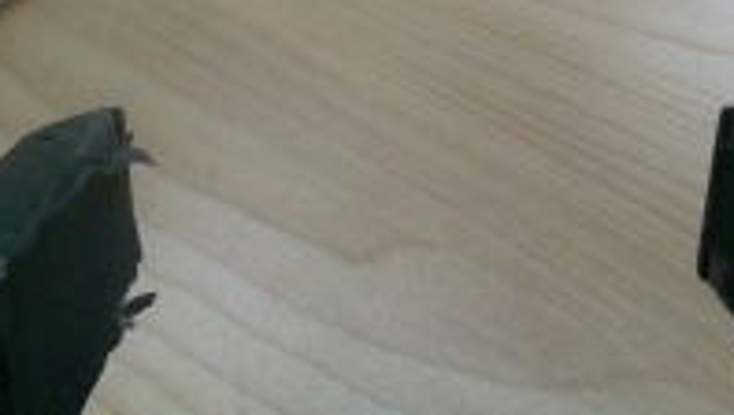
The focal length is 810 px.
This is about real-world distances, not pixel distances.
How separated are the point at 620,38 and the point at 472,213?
6.8 cm

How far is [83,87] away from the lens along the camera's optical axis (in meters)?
0.20

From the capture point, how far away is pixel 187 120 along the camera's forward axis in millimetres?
192

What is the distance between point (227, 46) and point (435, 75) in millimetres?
54

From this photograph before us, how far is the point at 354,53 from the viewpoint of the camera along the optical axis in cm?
20.4

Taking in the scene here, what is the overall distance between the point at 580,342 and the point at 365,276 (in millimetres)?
47

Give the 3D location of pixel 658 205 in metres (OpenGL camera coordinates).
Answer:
(0.067, 0.001, -0.187)

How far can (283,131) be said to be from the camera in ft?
0.63

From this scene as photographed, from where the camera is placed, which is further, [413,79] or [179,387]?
[413,79]

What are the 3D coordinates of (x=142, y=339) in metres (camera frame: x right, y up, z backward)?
(-0.046, -0.026, -0.166)

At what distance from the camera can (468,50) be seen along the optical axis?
20.6cm

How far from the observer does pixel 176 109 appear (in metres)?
0.19

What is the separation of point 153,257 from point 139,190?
1.7cm

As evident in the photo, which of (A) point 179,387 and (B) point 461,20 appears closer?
(A) point 179,387

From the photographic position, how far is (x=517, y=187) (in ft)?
0.62

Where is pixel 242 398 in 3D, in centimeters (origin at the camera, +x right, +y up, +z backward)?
(-2.4, -3.7, -16.2)

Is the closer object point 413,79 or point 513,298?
point 513,298

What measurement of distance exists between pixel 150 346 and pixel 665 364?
105 mm

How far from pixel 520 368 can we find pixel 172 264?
0.249 ft

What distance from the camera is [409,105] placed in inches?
7.76

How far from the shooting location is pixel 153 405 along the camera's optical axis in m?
0.16
